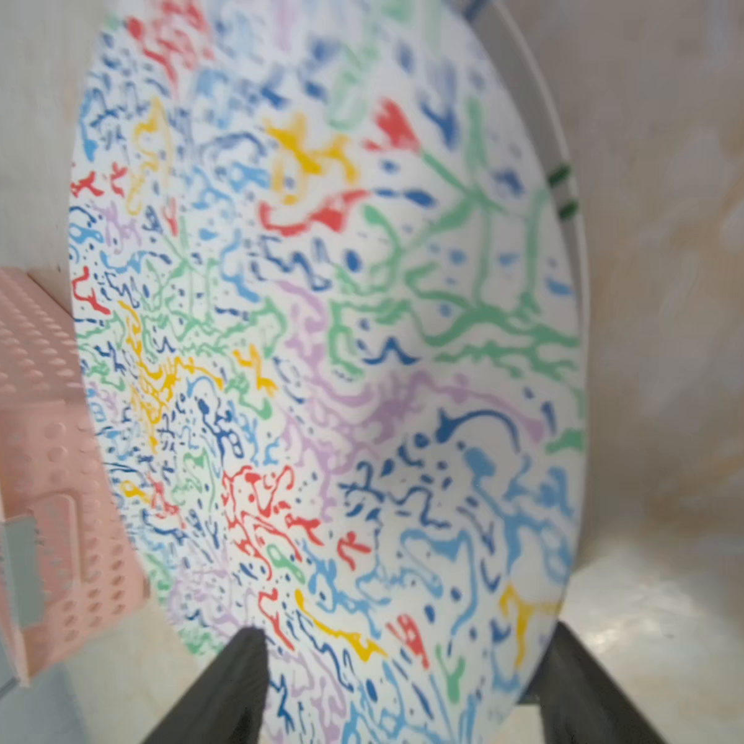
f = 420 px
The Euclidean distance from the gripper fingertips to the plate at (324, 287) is 3.2 inches.
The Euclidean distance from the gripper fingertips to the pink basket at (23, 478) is 9.3 inches.
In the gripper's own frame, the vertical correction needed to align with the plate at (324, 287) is 2.4 inches up.
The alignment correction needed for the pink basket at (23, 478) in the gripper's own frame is 7.9 inches left and 2.0 inches down.
